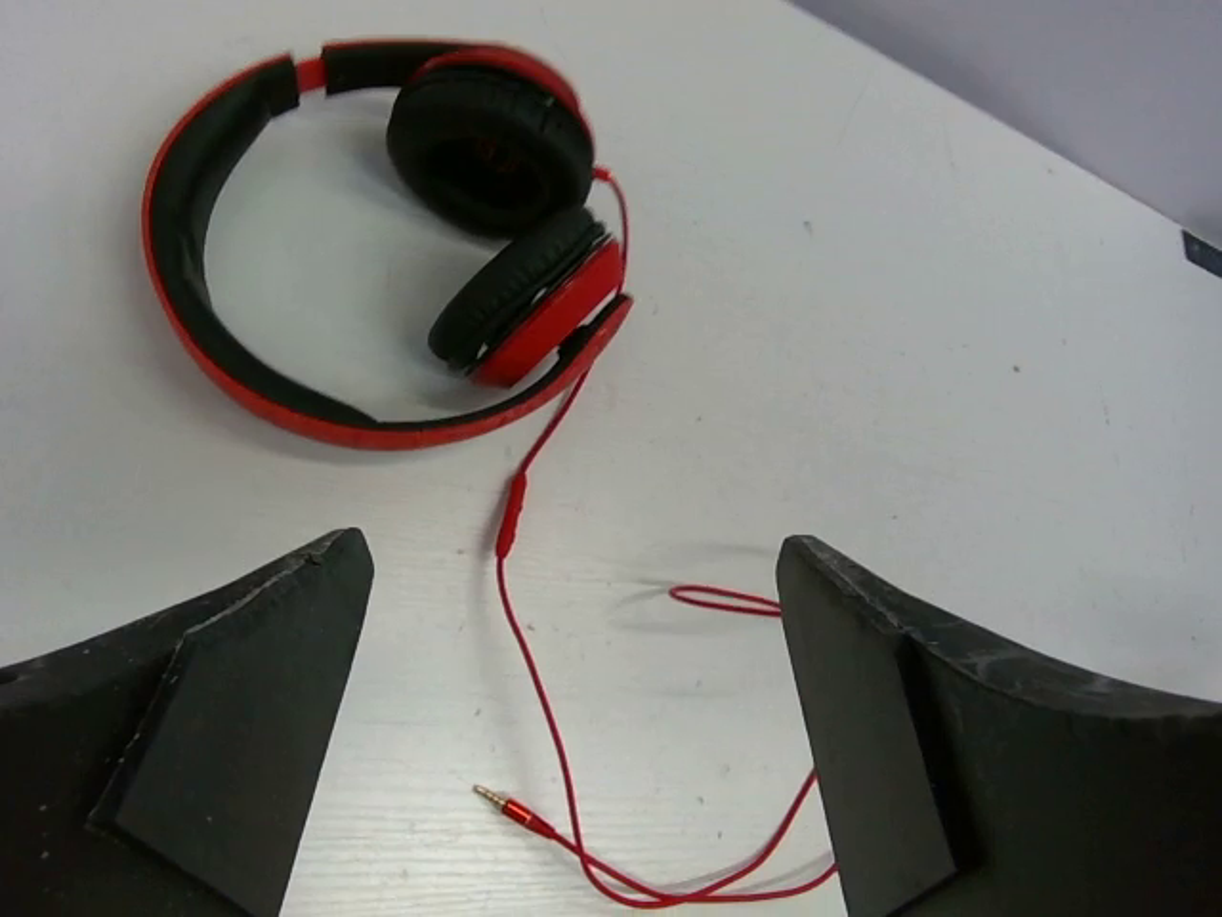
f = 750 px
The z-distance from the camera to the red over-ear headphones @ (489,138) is 308 mm.
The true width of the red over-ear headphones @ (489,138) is 174 mm.
